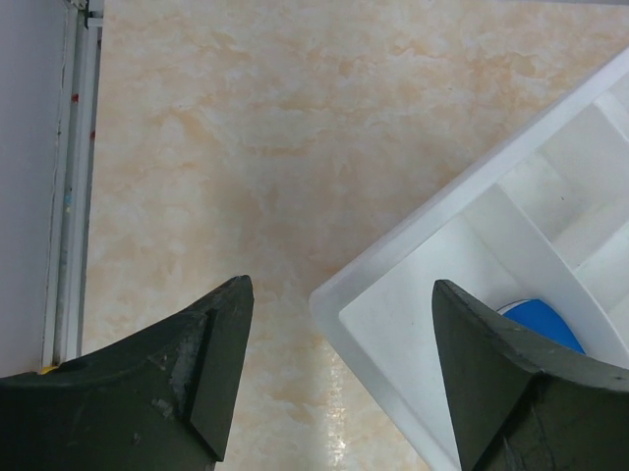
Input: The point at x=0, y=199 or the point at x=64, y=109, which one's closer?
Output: point at x=0, y=199
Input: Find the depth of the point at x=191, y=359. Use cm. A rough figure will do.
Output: 9
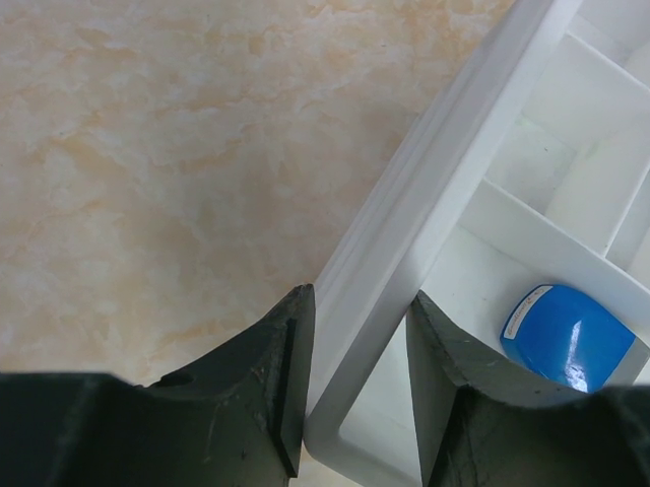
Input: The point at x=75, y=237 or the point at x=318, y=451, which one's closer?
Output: point at x=318, y=451
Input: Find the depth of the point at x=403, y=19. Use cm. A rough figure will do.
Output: 41
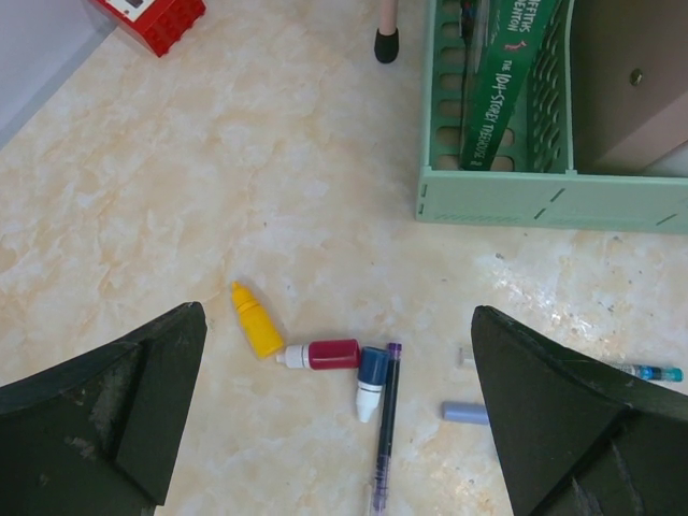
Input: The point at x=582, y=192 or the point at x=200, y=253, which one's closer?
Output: point at x=582, y=192
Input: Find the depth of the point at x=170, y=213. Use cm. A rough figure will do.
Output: 38
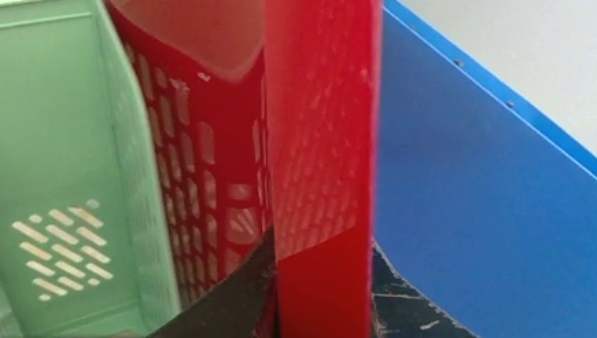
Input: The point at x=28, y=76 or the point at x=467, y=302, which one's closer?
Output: point at x=467, y=302
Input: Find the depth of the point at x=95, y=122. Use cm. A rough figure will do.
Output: 32
